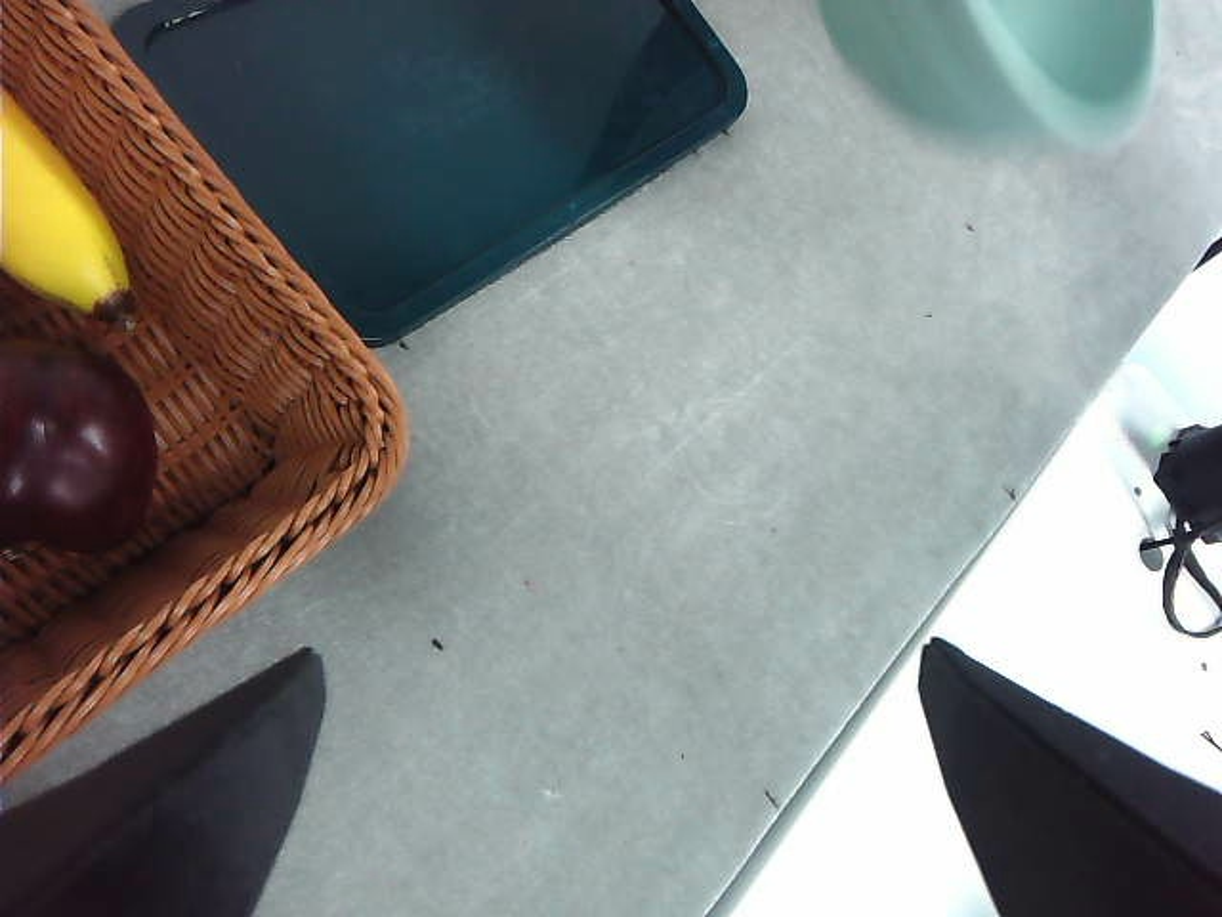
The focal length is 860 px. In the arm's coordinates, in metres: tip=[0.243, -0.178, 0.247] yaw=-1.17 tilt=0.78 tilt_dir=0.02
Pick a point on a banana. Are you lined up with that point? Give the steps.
Banana: at (48, 218)
Spot straight below the gripper: (421, 737)
Error right in the image ≈ -0.135 m
Error up in the image ≈ 0.152 m
Image right, in the arm's axes = (cos(yaw), sin(yaw)) = (cos(-1.17), sin(-1.17)) = (0.390, -0.921)
Image up, in the arm's axes = (-sin(yaw), cos(yaw)) = (0.921, 0.390)
Move = error right × image right + error up × image up = -0.135 × (0.390, -0.921) + 0.152 × (0.921, 0.390) = (0.087, 0.184) m
Goal = tip + move = (0.243, -0.178) + (0.087, 0.184) = (0.330, 0.006) m
Length of the move = √(0.087² + 0.184²) = 0.204 m
Lined up (within 0.02 m)? 0.204 ≥ 0.02, so no
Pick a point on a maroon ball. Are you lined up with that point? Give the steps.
Maroon ball: at (67, 449)
Spot straight below the gripper: (421, 737)
Error right in the image ≈ -0.113 m
Error up in the image ≈ 0.073 m
Image right, in the arm's axes = (cos(yaw), sin(yaw)) = (cos(-1.17), sin(-1.17)) = (0.390, -0.921)
Image up, in the arm's axes = (-sin(yaw), cos(yaw)) = (0.921, 0.390)
Move = error right × image right + error up × image up = -0.113 × (0.390, -0.921) + 0.073 × (0.921, 0.390) = (0.023, 0.133) m
Goal = tip + move = (0.243, -0.178) + (0.023, 0.133) = (0.266, -0.045) m
Length of the move = √(0.023² + 0.133²) = 0.135 m
Lined up (within 0.02 m)? 0.135 ≥ 0.02, so no
